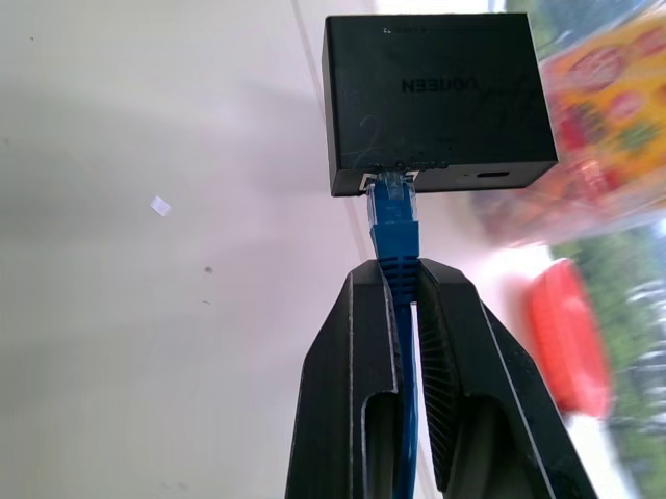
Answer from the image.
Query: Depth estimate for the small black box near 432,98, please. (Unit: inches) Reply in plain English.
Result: Approximately 3.9 inches.
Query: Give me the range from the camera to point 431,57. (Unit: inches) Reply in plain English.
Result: It's about 4.0 inches away.
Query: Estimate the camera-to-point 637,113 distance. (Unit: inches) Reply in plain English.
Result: 9.5 inches or so.
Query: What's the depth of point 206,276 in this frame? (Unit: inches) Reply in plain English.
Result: That's 5.6 inches.
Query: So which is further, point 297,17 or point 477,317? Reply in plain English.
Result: That's point 297,17.
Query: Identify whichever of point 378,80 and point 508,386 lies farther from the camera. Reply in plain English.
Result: My answer is point 378,80.
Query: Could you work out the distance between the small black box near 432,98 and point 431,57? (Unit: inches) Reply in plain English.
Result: That's roughly 0.4 inches.
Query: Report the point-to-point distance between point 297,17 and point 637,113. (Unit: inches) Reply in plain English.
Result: That's roughly 8.3 inches.
